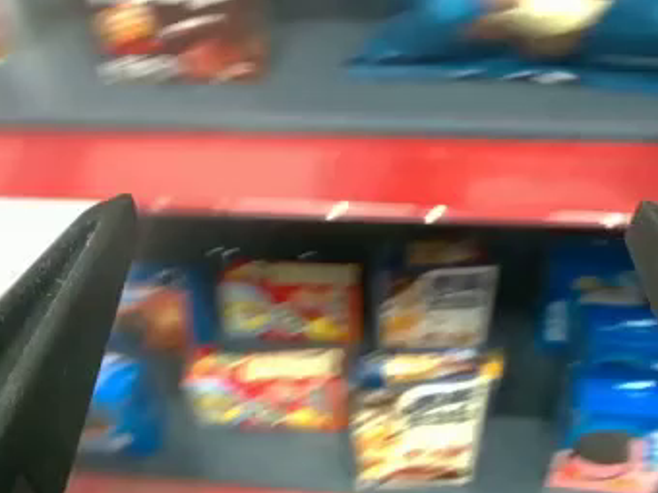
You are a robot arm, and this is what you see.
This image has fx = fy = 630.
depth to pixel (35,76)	0.379 meters.
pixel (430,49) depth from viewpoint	0.349 meters.
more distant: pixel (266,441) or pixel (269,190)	Pixel (266,441).
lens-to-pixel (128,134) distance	0.342 meters.
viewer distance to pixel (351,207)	0.333 meters.
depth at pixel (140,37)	0.350 meters.
